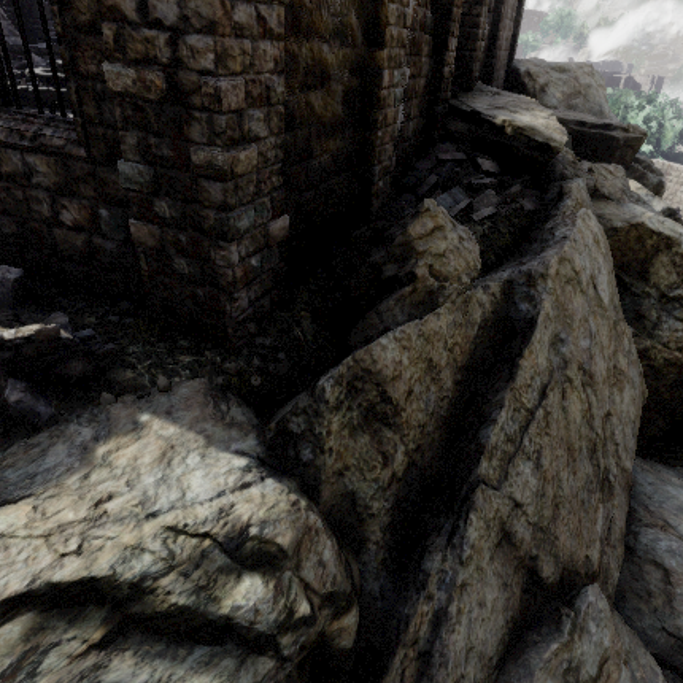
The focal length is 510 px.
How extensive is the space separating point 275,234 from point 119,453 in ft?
10.3

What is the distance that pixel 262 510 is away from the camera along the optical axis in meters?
4.77

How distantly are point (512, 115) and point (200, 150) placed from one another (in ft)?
41.7

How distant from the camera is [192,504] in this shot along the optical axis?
471cm

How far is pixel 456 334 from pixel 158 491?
4622mm

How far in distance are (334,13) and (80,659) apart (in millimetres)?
7896

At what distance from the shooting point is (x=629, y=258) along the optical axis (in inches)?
546

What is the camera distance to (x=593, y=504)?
9264 mm

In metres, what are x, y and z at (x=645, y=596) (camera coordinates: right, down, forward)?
(6.35, 5.29, 10.25)

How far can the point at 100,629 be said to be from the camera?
403 cm

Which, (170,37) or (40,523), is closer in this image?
(40,523)

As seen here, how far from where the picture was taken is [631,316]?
13754 millimetres

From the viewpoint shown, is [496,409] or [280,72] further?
[496,409]

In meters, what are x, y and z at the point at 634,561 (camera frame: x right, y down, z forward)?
(6.40, 4.77, 10.70)

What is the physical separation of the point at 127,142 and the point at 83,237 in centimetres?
201

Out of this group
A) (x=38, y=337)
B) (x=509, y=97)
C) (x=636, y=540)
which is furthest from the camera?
(x=509, y=97)

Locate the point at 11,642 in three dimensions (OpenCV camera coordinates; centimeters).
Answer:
(-227, 208, 383)

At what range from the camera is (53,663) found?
3812 millimetres

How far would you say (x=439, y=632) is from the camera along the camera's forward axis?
5.43m

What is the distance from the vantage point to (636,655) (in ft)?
28.0

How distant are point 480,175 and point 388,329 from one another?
8.20 meters

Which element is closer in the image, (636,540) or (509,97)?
(636,540)

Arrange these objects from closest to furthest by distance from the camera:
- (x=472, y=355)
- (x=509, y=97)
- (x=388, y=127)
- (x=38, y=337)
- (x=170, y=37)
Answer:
1. (x=170, y=37)
2. (x=38, y=337)
3. (x=472, y=355)
4. (x=388, y=127)
5. (x=509, y=97)
